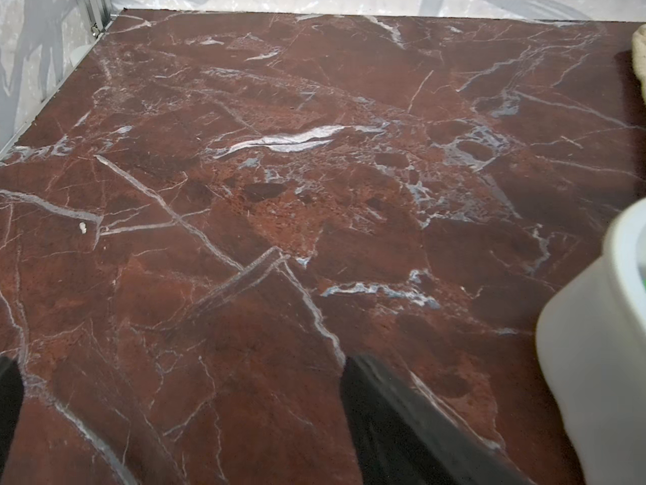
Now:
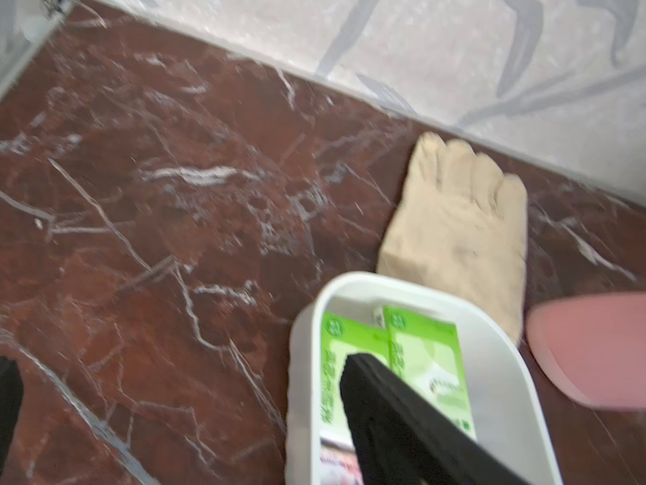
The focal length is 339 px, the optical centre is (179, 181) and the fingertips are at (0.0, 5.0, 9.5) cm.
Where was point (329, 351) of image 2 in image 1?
out of view
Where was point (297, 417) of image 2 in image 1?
out of view
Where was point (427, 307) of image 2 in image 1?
out of view
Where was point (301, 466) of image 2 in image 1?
out of view
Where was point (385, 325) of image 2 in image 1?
out of view
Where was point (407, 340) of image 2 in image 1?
out of view
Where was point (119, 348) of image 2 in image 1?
[210, 398]
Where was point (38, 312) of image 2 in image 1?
[83, 346]
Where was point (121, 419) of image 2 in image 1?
out of view
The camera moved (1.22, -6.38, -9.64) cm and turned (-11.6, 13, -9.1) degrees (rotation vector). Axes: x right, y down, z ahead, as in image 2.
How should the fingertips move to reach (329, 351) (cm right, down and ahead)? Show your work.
In image 1: out of view, so can't triangulate
Depth ~ 23.4 cm
Right of the camera ~ 10.4 cm
Down from the camera ~ 11.0 cm
From the fingertips = (right, down, depth) - fingertips = (10.4, 11.0, 23.4) - (0.0, 5.0, 9.5) = (10.4, 6.0, 13.9) cm
Would the fingertips close on that exact spot? no
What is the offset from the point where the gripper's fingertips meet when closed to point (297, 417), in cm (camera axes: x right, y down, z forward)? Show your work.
In image 1: out of view, so can't triangulate
Depth ~ 23.4 cm
Right of the camera ~ 8.2 cm
Down from the camera ~ 15.2 cm
From the fingertips = (right, down, depth) - fingertips = (8.2, 15.2, 23.4) - (0.0, 5.0, 9.5) = (8.2, 10.2, 13.9) cm
Would the fingertips close on that exact spot? no
